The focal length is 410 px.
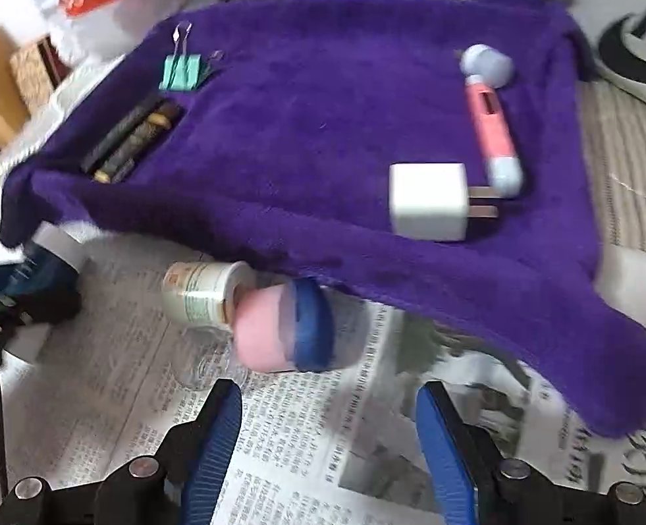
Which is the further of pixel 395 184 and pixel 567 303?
pixel 395 184

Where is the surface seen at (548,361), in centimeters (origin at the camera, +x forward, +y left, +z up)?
(12.5, -8.0, -3.4)

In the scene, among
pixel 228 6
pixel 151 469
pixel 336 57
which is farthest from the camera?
pixel 228 6

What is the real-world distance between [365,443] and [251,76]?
25.2cm

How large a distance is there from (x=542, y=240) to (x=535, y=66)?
0.14 m

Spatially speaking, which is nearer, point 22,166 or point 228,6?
point 22,166

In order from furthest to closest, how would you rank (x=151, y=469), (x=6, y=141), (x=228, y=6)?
(x=6, y=141), (x=228, y=6), (x=151, y=469)

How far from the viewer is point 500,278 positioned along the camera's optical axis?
4.68 inches

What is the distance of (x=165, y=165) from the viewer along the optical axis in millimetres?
237

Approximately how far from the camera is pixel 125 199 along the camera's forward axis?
0.597ft

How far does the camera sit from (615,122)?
0.19 m

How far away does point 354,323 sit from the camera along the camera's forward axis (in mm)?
163

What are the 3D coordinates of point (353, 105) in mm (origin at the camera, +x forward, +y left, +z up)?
(227, -18, 93)

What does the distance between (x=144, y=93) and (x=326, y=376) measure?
280mm

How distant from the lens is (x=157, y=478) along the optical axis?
0.07m

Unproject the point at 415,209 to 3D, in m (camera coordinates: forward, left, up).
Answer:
(0.149, -0.035, 0.020)

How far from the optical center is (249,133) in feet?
0.77

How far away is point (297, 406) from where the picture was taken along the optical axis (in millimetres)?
149

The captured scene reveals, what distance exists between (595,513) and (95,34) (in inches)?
20.32

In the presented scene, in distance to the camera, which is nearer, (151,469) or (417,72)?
(151,469)

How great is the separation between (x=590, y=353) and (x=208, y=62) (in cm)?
30.5

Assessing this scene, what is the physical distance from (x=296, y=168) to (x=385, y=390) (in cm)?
12.2

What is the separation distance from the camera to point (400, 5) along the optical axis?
0.24 metres
